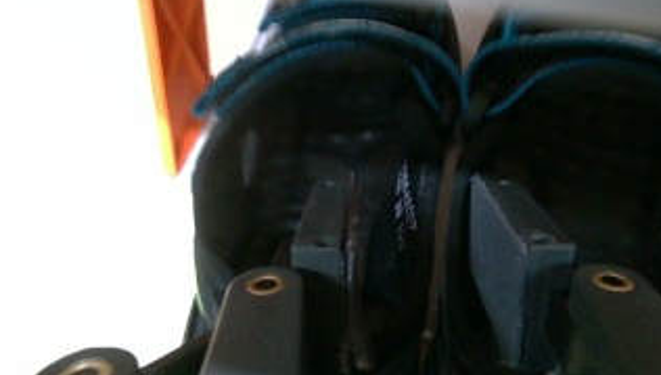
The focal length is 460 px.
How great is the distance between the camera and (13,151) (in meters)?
0.234

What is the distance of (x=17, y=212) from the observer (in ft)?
0.718

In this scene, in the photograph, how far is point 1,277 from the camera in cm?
20.6

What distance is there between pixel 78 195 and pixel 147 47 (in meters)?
0.087

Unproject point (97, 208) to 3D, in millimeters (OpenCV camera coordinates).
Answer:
(-103, 9, 212)

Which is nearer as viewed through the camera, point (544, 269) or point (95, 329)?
point (544, 269)

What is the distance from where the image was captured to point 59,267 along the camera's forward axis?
0.667 ft

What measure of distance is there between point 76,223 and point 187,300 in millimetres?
67

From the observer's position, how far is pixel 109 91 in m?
0.240

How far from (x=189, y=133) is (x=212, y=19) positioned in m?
0.072

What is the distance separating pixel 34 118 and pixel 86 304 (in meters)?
0.107

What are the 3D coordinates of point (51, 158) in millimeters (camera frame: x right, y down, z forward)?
(-132, -14, 228)

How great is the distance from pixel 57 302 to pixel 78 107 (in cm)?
9.8

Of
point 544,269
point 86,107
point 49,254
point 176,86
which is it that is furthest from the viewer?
point 86,107

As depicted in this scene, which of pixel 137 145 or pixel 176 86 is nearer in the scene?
pixel 176 86

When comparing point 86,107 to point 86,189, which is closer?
point 86,189

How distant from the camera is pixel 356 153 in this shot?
10.8cm

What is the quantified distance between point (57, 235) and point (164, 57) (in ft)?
0.319

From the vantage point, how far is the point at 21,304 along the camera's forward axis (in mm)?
199

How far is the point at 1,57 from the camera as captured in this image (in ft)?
0.868

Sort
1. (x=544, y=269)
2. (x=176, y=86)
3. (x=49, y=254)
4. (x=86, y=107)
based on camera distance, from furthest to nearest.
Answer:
(x=86, y=107), (x=49, y=254), (x=176, y=86), (x=544, y=269)

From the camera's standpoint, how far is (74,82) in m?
0.247

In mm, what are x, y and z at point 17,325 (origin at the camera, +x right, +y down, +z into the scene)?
(-124, 55, 195)
